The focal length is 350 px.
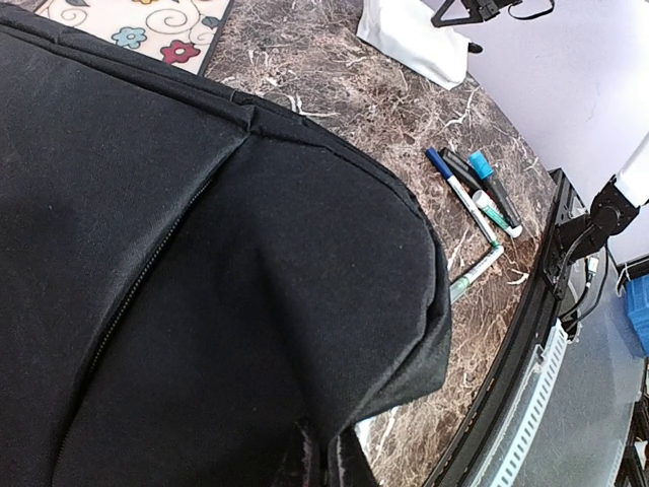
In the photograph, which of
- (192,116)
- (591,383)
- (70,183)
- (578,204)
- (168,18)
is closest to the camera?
(70,183)

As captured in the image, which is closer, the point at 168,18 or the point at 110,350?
the point at 110,350

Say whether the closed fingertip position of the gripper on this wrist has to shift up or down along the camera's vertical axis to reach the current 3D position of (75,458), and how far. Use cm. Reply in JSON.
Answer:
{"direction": "down", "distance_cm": 2.1}

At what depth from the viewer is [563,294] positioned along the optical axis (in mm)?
426

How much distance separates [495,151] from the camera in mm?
468

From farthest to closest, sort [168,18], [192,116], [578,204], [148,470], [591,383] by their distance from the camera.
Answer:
[578,204], [591,383], [168,18], [192,116], [148,470]

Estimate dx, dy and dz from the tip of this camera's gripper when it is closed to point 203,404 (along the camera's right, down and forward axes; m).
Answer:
(-0.039, -0.002, 0.009)

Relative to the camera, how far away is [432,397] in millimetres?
285

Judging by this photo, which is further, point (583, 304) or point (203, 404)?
point (583, 304)

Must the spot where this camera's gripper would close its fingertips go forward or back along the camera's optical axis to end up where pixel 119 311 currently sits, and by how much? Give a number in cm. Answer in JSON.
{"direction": "forward", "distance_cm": 2.1}

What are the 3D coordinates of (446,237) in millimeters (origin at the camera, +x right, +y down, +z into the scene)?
(140, -7, 355)

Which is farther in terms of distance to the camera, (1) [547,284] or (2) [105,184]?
(1) [547,284]

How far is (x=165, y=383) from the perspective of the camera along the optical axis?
0.342 ft

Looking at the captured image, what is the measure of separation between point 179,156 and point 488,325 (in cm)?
34.5

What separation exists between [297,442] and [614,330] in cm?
73.6

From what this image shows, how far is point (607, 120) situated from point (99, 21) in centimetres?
79.0

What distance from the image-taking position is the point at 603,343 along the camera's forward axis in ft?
1.506

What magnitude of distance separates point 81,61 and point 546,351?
1.751 feet

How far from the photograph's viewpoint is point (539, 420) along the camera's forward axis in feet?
1.089

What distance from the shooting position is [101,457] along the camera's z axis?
0.288 feet

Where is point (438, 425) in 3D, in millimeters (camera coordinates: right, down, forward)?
(113, 166, 278)

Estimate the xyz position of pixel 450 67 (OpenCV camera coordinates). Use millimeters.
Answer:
(202, -265, 448)

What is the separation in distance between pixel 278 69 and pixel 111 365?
33.1 cm

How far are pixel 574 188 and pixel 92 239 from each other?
793 millimetres

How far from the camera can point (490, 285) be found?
36.3 centimetres

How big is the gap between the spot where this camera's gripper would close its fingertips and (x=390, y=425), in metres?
0.203

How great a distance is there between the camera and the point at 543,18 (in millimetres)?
429
